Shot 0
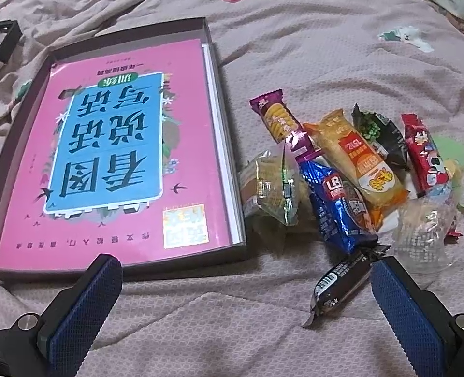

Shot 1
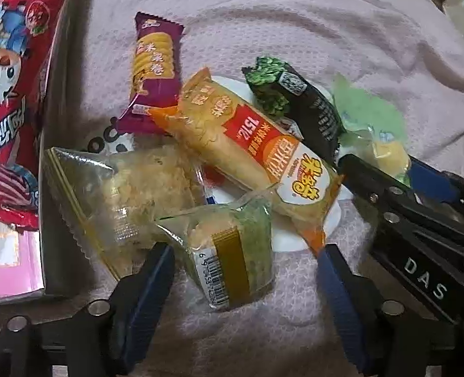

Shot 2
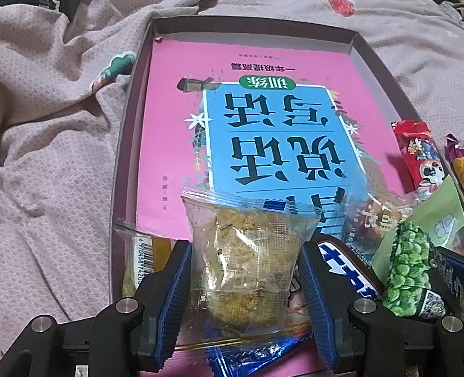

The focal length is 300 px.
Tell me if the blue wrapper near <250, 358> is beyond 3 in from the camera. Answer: Yep.
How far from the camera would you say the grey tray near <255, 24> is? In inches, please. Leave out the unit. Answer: 10.7
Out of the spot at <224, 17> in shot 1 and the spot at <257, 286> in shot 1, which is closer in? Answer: spot at <257, 286> in shot 1
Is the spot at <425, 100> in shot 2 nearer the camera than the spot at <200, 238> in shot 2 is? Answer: Nope.
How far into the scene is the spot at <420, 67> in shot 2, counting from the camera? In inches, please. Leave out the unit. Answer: 12.1
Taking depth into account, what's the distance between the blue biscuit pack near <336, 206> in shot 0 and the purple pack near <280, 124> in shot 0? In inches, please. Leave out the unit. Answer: 3.7
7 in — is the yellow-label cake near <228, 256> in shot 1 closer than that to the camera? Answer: Yep.
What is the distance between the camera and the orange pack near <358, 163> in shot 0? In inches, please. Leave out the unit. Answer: 8.4
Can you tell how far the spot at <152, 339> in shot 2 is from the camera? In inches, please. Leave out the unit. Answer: 2.8
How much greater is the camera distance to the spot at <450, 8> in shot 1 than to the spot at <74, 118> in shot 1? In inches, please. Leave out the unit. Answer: 30.0
